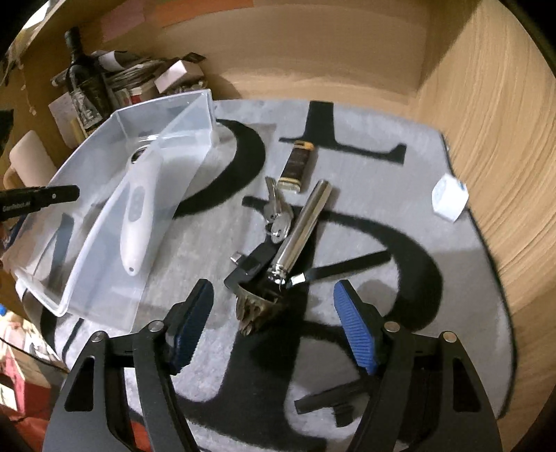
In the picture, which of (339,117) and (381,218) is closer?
(381,218)

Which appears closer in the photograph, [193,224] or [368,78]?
[193,224]

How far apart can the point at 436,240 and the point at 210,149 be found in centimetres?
27.9

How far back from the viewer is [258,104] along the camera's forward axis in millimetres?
330

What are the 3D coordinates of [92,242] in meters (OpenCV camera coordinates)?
(-0.102, 0.007, 0.090)

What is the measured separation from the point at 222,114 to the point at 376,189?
26.8 centimetres

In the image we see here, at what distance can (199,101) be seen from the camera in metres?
0.195

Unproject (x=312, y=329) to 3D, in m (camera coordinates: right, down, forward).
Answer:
(0.026, 0.065, 0.129)

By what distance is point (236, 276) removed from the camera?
0.149 metres

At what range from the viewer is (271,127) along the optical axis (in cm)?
28.1

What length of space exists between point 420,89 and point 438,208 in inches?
11.18

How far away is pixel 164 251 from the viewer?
0.556 ft

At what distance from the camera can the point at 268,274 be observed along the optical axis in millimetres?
147

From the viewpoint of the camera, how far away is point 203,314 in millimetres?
94

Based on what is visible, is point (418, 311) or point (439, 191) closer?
point (418, 311)

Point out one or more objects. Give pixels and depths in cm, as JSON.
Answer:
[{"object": "keys", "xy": [278, 216], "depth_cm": 17.9}, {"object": "metal tube", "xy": [302, 226], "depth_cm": 16.5}]

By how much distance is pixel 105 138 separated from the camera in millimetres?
214

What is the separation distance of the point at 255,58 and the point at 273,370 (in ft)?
1.527
